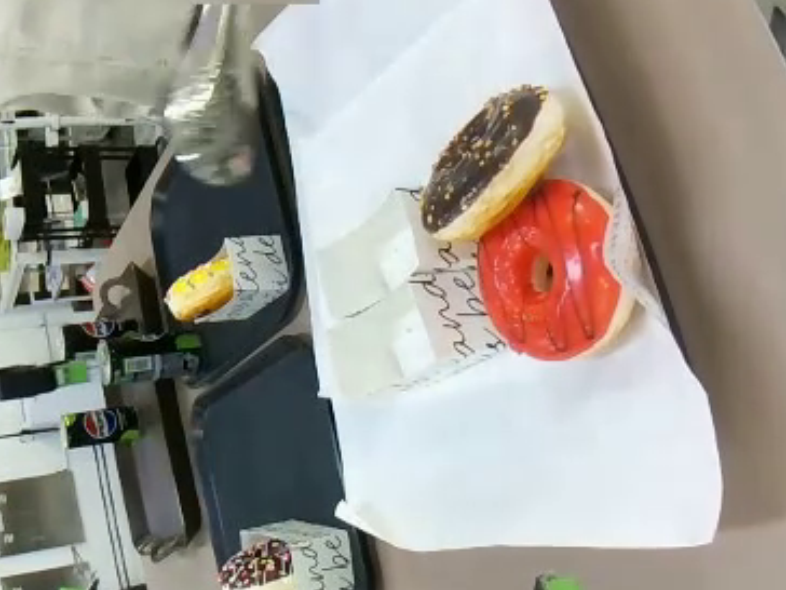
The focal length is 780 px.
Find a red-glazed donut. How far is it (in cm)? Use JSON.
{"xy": [549, 290], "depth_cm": 37.4}
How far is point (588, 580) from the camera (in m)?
0.420
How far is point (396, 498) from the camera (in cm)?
52.2
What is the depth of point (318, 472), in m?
0.677
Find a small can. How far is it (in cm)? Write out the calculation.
Pixel: (113, 424)
Endpoints: (66, 430), (137, 423)
Size in pixels = √((137 − 66)² + (430 − 423)²) = 71 px
True size ≈ 10.5 cm
Distance = focal length × true size ÷ size in pixels = 780 × 10.5 ÷ 71 = 115.4 cm
